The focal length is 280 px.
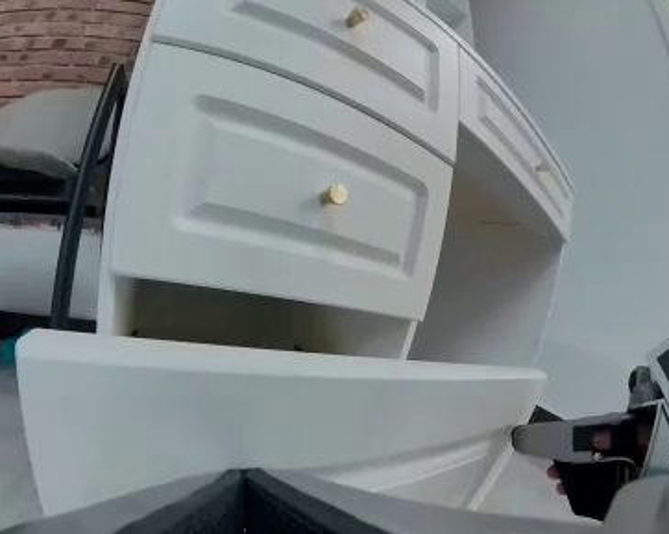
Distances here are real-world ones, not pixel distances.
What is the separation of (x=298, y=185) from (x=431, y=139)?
0.683 feet

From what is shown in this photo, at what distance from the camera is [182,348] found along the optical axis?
8.9cm

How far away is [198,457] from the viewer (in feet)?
0.267

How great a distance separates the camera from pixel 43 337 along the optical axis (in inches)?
2.47

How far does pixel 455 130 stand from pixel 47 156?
538 mm

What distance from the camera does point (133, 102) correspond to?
0.623 feet

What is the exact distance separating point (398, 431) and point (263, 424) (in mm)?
74

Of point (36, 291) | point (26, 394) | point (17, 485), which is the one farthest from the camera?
point (36, 291)

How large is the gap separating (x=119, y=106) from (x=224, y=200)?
14.19 inches

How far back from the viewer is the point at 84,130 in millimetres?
505

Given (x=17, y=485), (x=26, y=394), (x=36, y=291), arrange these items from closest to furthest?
1. (x=26, y=394)
2. (x=17, y=485)
3. (x=36, y=291)

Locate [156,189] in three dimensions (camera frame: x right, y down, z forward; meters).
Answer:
(-0.141, -0.072, 0.203)

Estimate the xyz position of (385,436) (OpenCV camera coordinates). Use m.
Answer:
(0.030, 0.082, 0.127)

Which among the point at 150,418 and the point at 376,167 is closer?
the point at 150,418

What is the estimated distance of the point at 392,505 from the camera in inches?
2.69

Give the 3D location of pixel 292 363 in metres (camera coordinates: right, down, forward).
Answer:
(-0.015, 0.038, 0.108)

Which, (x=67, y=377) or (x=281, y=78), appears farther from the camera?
(x=281, y=78)

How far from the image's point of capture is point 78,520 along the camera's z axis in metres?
0.031

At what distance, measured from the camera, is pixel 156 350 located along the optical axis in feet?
0.272

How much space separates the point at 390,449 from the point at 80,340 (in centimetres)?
15.4

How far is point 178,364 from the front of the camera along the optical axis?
3.28 inches

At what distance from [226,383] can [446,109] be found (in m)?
0.446

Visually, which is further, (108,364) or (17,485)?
(17,485)
